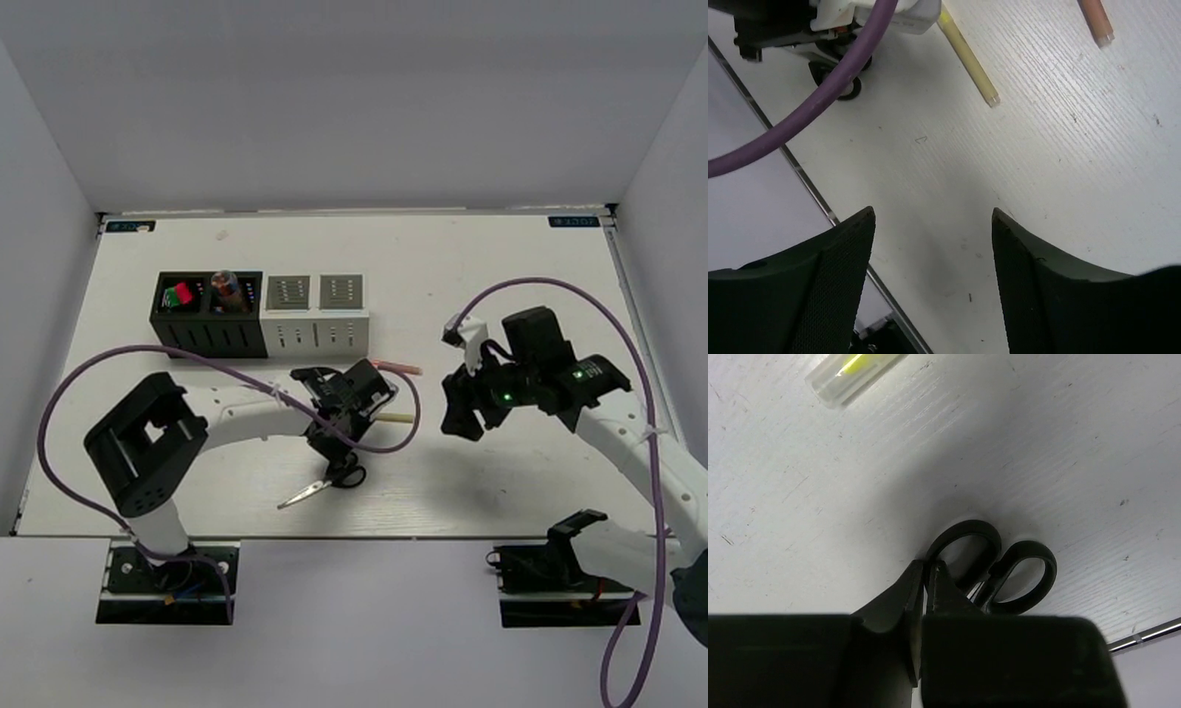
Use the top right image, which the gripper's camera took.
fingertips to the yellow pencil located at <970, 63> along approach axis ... 156 mm
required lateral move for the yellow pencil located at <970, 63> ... right
